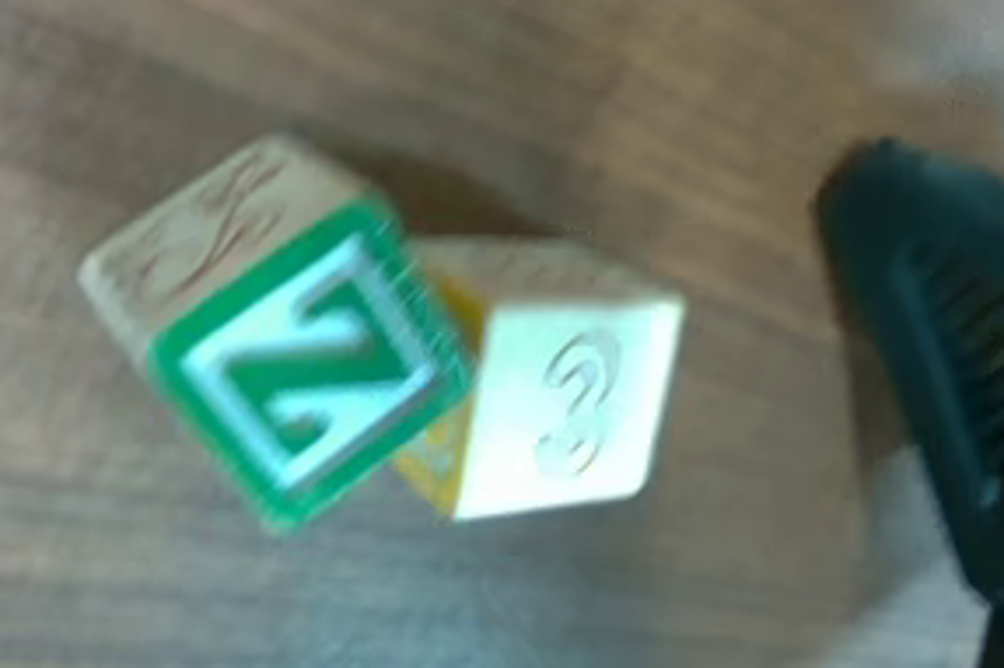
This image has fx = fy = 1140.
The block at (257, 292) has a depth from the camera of 0.119 m.
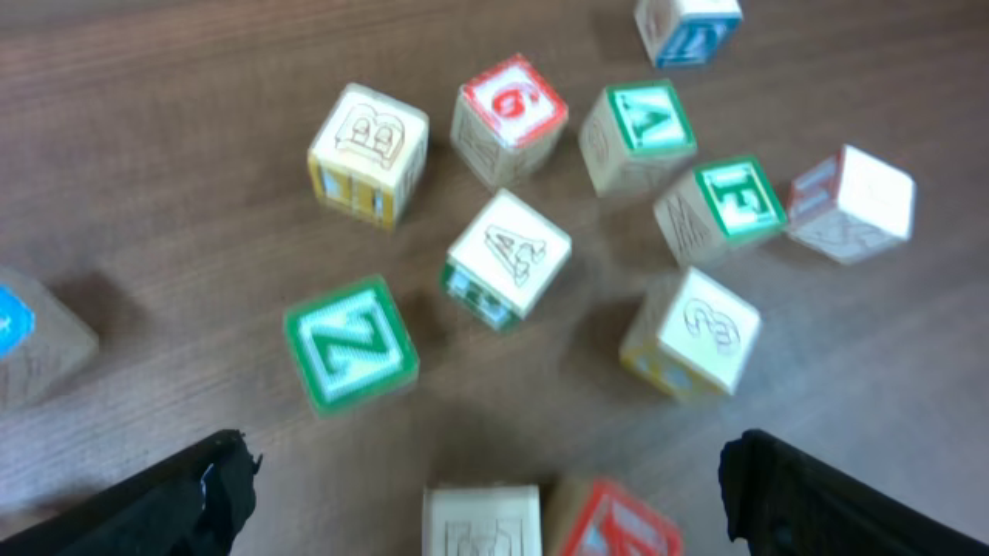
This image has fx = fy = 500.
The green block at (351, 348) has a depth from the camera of 0.139 m.
